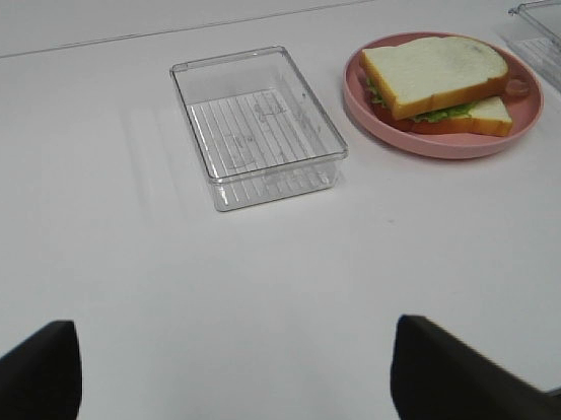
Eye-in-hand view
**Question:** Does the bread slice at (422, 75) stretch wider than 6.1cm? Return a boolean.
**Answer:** True

